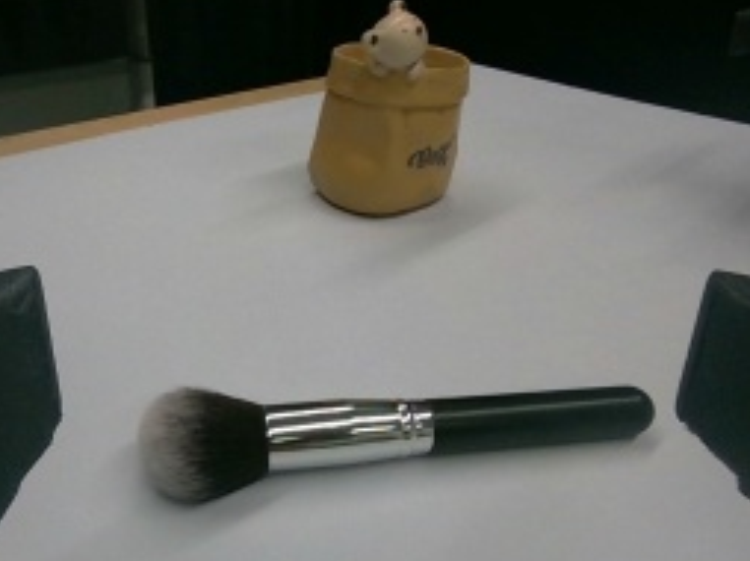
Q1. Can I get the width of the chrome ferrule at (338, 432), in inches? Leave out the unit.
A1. 0.7

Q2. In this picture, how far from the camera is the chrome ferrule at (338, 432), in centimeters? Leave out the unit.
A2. 18.9

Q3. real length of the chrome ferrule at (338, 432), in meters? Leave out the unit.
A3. 0.048

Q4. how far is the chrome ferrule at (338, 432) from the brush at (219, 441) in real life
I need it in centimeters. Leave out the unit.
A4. 3.5

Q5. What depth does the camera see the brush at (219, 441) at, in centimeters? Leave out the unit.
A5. 17.9

